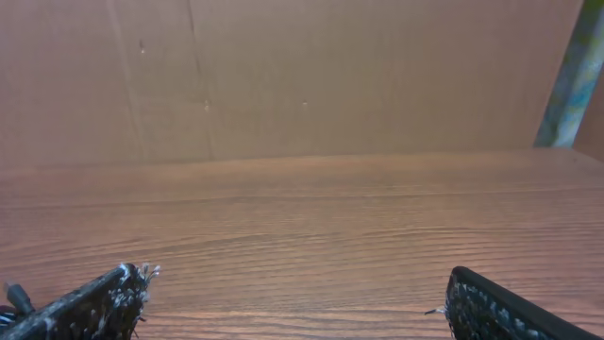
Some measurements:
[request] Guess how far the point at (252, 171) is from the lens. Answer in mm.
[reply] 585 mm
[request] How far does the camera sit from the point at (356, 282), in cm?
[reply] 32.8 cm
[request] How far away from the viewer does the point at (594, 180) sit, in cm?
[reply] 49.4 cm
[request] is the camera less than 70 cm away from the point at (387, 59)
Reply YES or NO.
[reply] YES
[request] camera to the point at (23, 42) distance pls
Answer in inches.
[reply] 21.7 in
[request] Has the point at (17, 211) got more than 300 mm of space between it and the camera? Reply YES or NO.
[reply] YES
